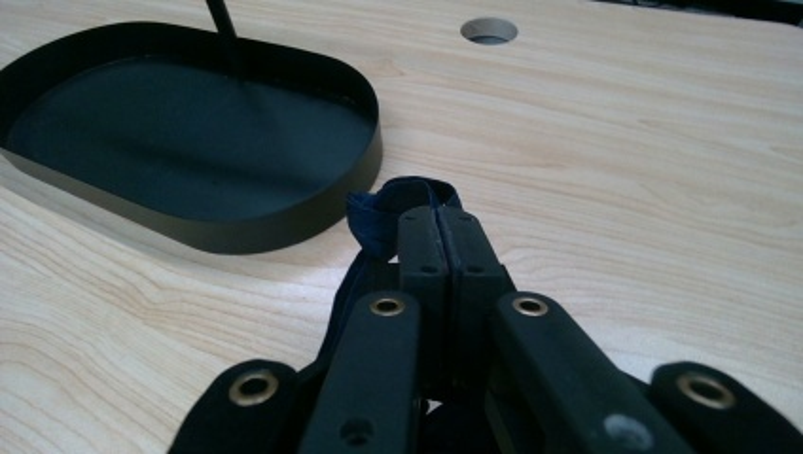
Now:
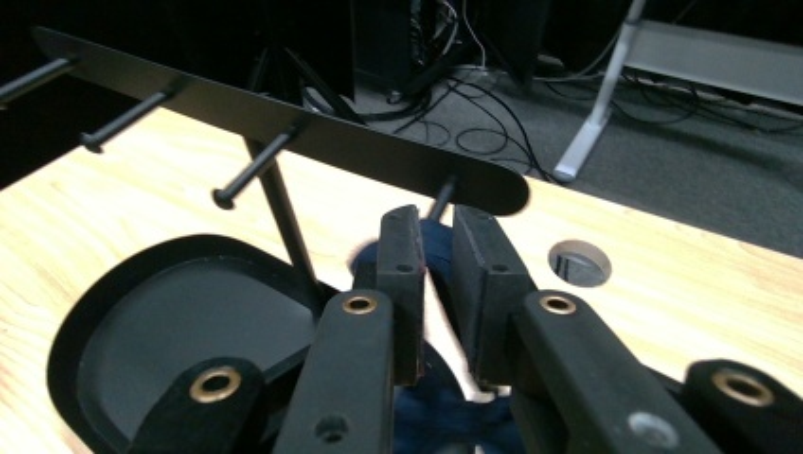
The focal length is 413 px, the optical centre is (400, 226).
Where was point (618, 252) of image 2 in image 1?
[523, 21]
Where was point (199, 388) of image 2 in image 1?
on the gripper
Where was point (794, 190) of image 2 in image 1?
hidden
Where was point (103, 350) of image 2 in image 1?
[32, 127]
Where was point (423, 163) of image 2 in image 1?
moved
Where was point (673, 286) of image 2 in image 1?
[571, 38]
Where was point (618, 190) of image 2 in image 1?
hidden
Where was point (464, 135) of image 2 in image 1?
hidden
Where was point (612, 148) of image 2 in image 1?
hidden
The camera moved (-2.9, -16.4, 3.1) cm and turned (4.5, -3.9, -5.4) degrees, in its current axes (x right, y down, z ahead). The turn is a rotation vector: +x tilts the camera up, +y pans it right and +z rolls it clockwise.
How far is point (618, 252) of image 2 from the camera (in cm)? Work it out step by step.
In image 1: (523, 21)
Lens distortion: small
With the camera's turn undone = (523, 21) rotated by (-4.5, 3.9, 5.4) degrees = (567, 69)
Parallax in y = 69 - 252 = -183 px
Pixels from centre = 69 - 226 = -157 px
Depth = (focal length * move down - pixels from centre * move ahead) / parallax = (413 * (-16.4) - (-157) * 3.1) / (-183) = (-6773.2 - (-486.7)) / (-183) = -6286.5 / (-183) = 34.4 cm
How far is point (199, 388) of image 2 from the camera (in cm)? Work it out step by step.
In image 1: it moves with the camera, so can't triangulate
Depth ≈ 5.6 cm
